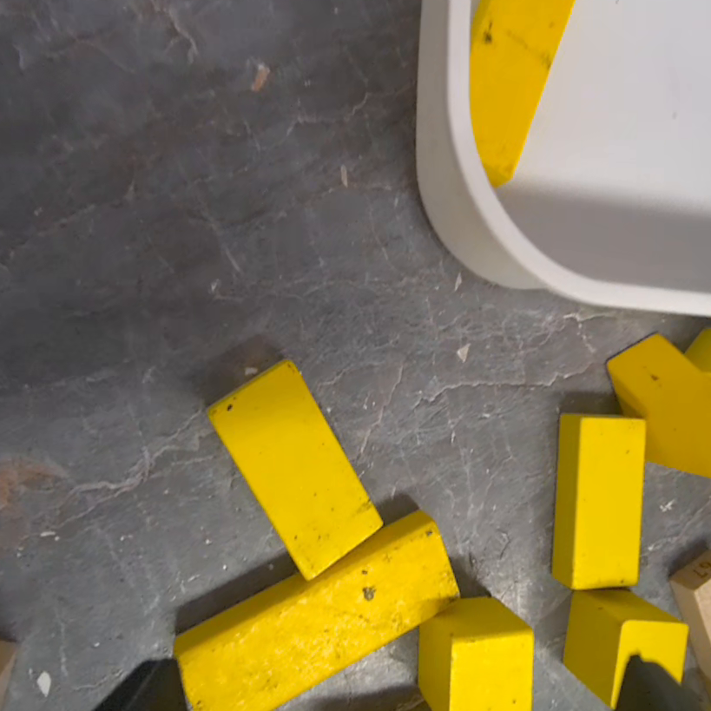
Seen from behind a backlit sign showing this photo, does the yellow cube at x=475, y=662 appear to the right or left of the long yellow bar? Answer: Left
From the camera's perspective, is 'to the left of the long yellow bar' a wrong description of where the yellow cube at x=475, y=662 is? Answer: Yes
